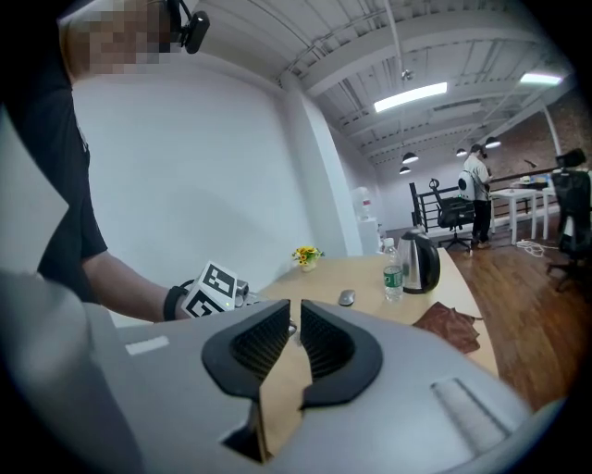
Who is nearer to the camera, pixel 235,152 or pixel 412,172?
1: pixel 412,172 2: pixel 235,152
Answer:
2
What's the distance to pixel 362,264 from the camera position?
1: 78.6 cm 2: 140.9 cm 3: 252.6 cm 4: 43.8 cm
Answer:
1
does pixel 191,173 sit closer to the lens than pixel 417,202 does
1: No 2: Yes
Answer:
2
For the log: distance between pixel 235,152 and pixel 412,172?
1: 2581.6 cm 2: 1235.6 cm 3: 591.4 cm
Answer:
3
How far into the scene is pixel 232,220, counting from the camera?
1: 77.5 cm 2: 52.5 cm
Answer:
1
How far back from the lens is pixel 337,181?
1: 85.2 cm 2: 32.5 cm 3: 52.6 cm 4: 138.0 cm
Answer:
4
